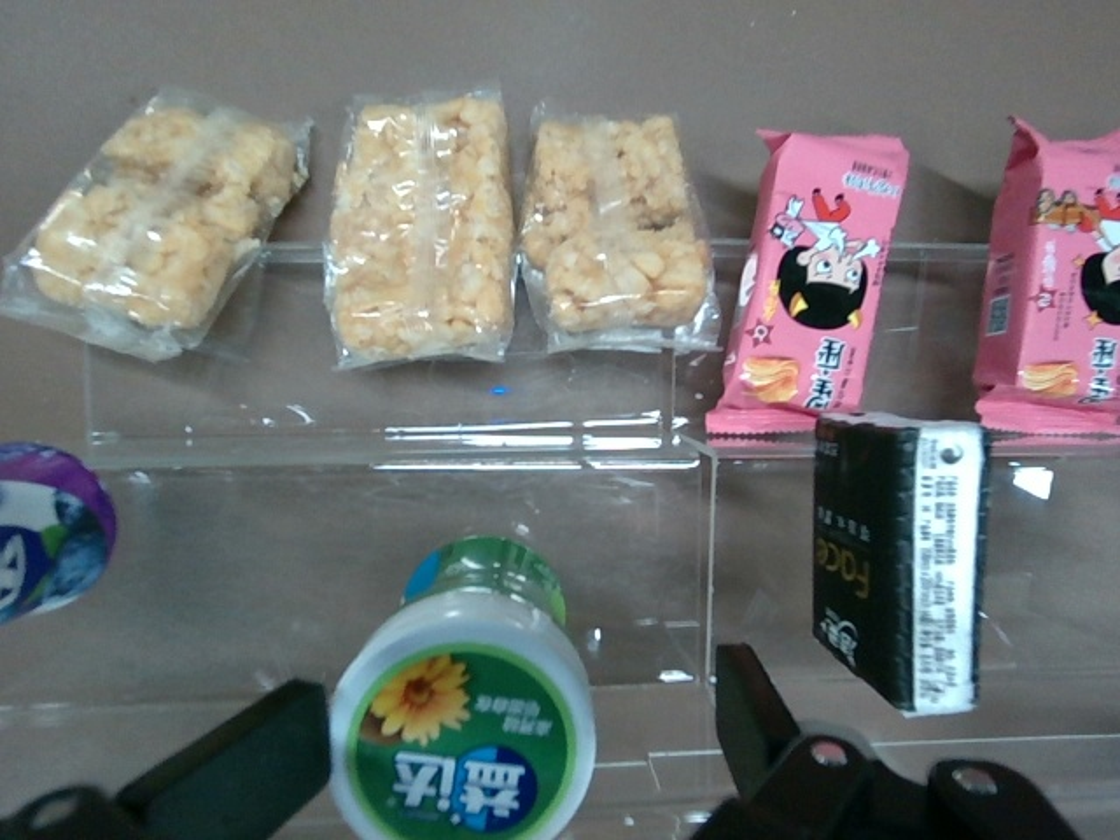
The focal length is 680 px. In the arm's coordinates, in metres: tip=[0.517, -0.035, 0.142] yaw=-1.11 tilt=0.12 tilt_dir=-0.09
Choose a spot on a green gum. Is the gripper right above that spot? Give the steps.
Green gum: pixel (462, 721)
Spot straight below the gripper: (525, 652)
Gap right in the image ~ -0.013 m
Gap up in the image ~ -0.006 m
Image right, in the arm's axes = (cos(yaw), sin(yaw)) = (cos(-1.11), sin(-1.11)) = (0.445, -0.896)
Image up, in the arm's axes = (-sin(yaw), cos(yaw)) = (0.896, 0.445)
Move = gap right * image right + gap up * image up = -0.013 * (0.445, -0.896) + (-0.006) * (0.896, 0.445) = (-0.011, 0.009) m
Goal = tip + move = (0.517, -0.035) + (-0.011, 0.009) = (0.506, -0.026) m
Distance to move = sqrt((-0.011)**2 + 0.009**2) = 0.014 m
Lined up (within 0.02 m)? 0.014 < 0.02, so yes
